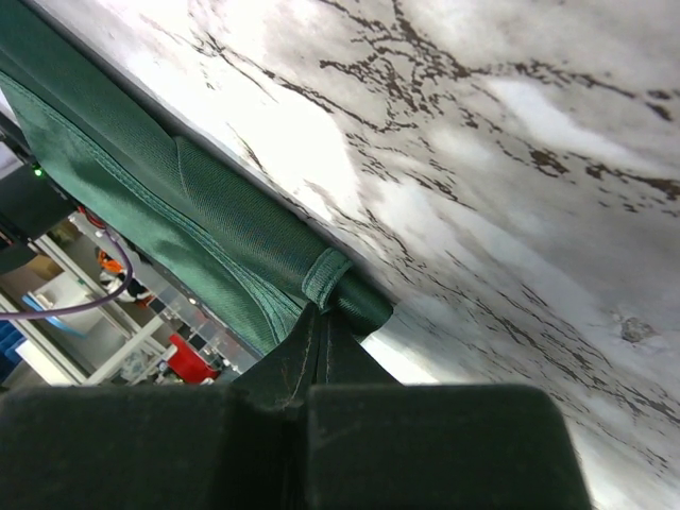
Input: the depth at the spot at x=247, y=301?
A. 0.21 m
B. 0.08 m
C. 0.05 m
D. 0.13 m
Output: A.
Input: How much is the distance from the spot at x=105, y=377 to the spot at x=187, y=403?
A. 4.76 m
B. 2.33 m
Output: B.
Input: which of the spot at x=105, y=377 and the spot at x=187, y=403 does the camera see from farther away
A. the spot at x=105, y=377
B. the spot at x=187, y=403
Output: A.
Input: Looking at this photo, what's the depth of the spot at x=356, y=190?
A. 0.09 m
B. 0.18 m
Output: A.
